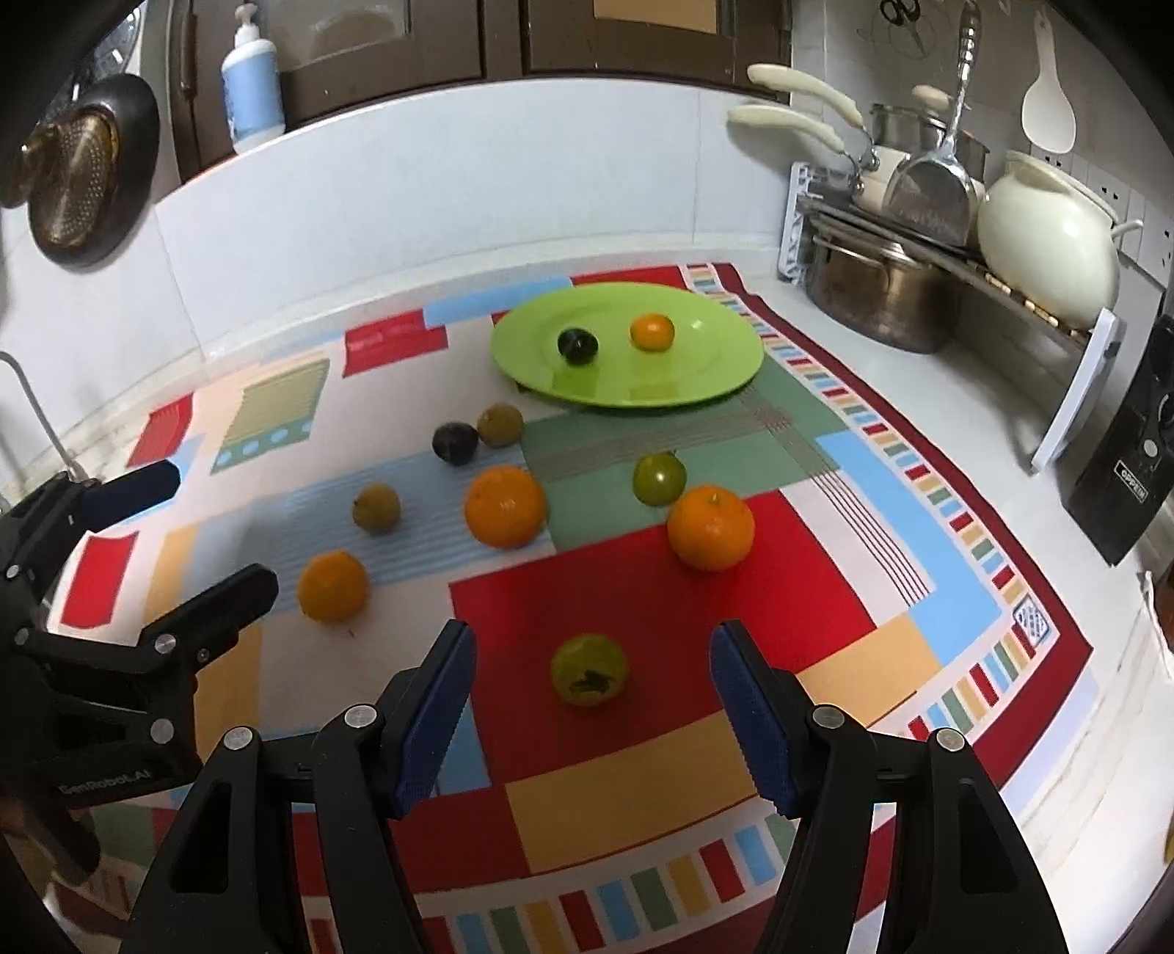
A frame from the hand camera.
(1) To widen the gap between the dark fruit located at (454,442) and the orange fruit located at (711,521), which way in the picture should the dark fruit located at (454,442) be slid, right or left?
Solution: Left.
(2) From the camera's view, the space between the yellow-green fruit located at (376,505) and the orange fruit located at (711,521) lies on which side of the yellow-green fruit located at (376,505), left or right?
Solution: Right.
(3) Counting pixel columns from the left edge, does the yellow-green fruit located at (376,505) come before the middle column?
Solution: Yes.
